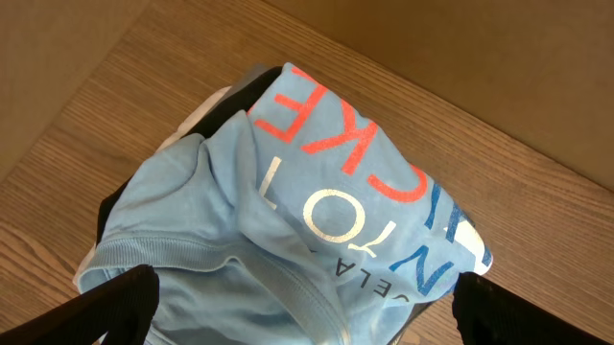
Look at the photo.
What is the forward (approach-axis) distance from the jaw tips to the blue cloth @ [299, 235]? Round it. 9 cm.
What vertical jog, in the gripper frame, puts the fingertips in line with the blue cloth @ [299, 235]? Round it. Down 5 cm.
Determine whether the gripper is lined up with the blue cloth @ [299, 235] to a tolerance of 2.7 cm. No.
